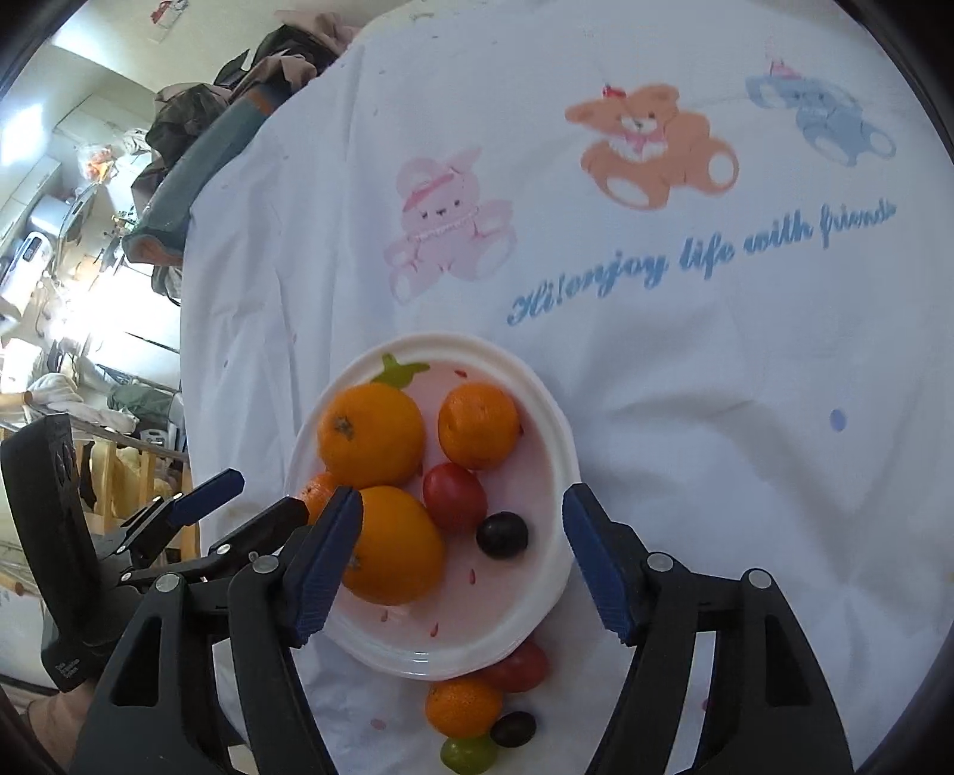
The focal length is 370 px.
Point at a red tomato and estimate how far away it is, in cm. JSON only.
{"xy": [455, 499], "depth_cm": 17.4}
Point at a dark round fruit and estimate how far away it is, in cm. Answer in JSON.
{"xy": [501, 534], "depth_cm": 16.5}
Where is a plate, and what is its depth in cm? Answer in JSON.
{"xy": [488, 604], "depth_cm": 16.6}
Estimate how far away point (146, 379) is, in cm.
169.1
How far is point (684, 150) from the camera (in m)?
0.160
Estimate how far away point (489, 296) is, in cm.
22.2
